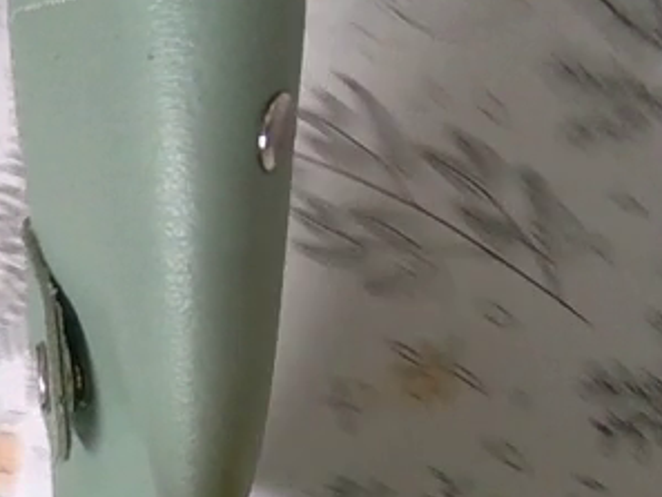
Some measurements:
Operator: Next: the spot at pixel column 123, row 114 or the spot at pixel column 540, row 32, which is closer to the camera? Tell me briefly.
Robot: Pretty sure it's the spot at pixel column 123, row 114.
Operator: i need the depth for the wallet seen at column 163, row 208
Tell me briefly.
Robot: Close to 71 millimetres.
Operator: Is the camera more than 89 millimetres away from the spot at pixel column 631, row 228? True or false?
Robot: true
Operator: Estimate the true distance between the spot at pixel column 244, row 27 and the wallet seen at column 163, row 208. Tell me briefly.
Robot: Straight line: 16 millimetres.
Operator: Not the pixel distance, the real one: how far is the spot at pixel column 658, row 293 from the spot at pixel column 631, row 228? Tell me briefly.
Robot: Around 11 millimetres.
